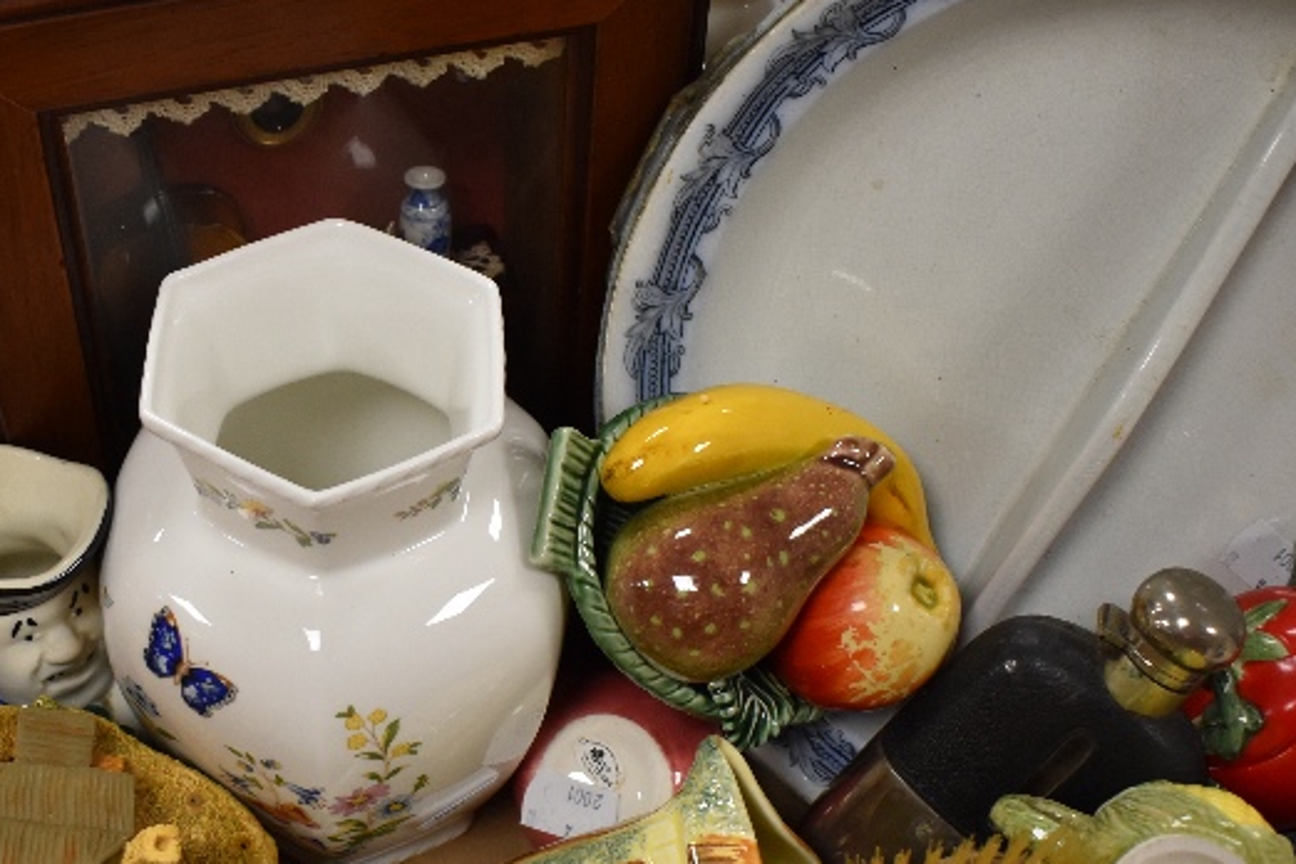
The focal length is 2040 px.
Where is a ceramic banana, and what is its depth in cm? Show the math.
Location: (751, 448)
Endpoints: (619, 433), (917, 468)
Apparent size = sqrt((917 - 619)^2 + (468 - 433)^2) = 300 px
True size ≈ 8.0 cm
Distance from the camera = focal length * true size / apparent size = 2040 * 8.0 / 300 = 54.4 cm
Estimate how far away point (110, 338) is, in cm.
58.7
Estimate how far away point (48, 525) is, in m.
0.591
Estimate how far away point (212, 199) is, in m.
0.581
